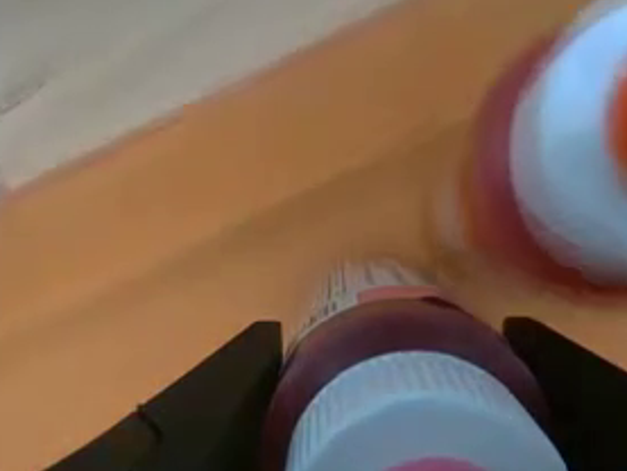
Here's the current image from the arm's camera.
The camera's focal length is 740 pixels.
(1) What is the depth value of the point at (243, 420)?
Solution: It's 7.6 cm away.
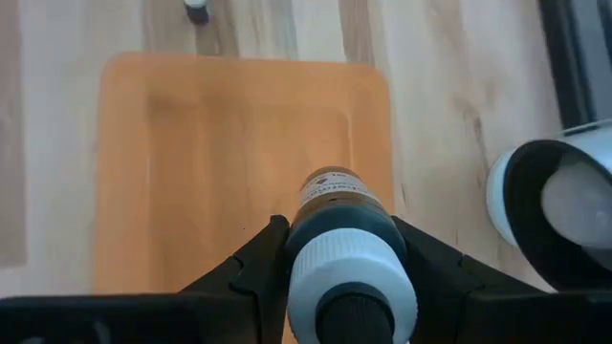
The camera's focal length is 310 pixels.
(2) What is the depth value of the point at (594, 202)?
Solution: It's 18.6 cm away.
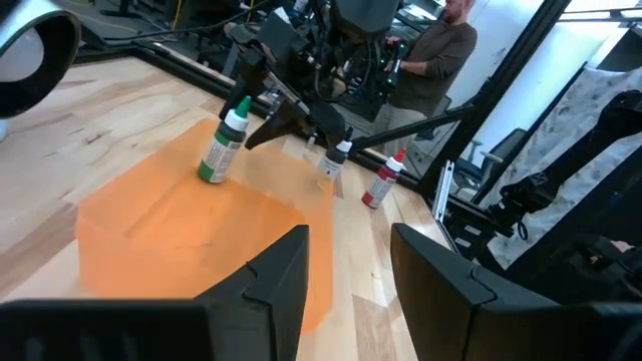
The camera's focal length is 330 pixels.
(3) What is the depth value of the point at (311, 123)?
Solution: It's 36.7 cm away.
